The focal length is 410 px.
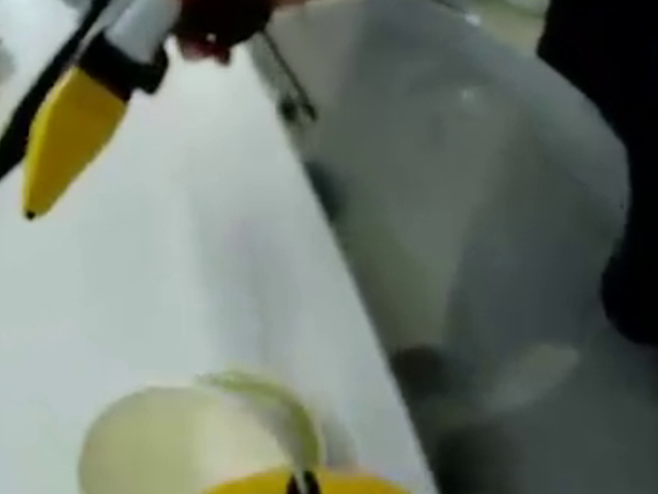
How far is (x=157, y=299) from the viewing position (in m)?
0.282

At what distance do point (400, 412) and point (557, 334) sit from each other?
109 mm

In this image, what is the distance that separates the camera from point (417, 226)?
27.4 centimetres

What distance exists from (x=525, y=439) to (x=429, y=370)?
3.28 inches

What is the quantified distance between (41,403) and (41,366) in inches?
1.20

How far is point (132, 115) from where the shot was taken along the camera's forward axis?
390mm

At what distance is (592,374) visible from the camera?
0.163 meters

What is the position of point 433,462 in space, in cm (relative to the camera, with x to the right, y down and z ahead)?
(7.2, 13.9, 23.5)

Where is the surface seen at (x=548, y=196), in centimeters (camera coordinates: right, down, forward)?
(11.5, -2.9, 19.1)

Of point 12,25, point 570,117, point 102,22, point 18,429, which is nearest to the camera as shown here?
point 102,22

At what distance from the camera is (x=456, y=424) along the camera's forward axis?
0.764ft

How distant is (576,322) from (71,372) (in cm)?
33.6

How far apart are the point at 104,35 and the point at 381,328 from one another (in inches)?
9.48

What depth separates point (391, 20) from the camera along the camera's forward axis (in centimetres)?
23.8

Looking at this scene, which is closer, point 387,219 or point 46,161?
point 46,161

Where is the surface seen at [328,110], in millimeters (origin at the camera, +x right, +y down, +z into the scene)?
(1, -106, 304)

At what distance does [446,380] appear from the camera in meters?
0.246

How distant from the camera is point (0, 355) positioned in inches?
10.33

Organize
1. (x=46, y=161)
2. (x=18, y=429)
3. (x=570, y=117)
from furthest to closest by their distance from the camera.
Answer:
(x=18, y=429)
(x=570, y=117)
(x=46, y=161)

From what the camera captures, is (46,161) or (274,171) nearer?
(46,161)

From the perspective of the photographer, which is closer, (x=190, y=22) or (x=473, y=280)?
(x=190, y=22)

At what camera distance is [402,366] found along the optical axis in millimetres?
262

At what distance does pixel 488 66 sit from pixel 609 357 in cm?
16.5
